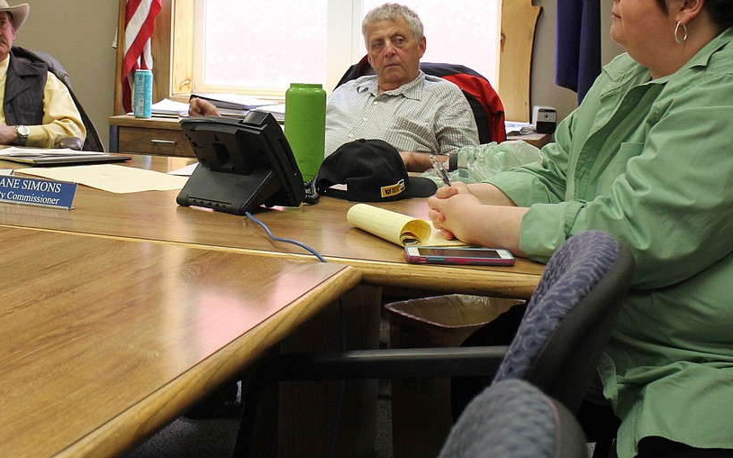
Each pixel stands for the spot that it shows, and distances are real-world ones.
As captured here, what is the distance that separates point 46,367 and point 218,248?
0.57 m

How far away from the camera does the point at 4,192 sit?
173 centimetres

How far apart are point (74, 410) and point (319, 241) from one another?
76 cm

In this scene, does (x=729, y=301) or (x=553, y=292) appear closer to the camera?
(x=553, y=292)

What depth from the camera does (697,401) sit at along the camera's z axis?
112 cm

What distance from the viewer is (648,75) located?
1.49 m

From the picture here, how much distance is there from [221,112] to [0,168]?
1675 millimetres

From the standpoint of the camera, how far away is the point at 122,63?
14.4ft

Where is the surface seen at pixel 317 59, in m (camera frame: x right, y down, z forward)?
(-0.24, -0.83, 4.40)

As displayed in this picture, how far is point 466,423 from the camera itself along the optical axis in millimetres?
422

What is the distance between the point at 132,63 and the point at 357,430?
110 inches

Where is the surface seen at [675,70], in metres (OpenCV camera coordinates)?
(0.48, -0.25, 1.38)

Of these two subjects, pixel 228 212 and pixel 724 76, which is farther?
pixel 228 212

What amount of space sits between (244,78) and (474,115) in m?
1.75

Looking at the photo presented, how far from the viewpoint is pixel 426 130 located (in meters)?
3.07

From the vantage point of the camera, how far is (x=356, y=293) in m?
1.92

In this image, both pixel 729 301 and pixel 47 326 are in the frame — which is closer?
pixel 47 326

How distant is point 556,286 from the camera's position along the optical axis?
0.66 metres

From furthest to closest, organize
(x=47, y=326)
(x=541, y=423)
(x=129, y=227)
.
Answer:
1. (x=129, y=227)
2. (x=47, y=326)
3. (x=541, y=423)

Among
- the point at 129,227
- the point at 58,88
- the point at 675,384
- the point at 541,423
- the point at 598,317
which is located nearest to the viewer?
the point at 541,423

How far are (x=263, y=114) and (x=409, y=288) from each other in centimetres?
49

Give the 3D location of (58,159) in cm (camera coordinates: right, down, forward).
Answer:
(-79, -18, 231)

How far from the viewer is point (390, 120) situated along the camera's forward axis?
10.1 feet
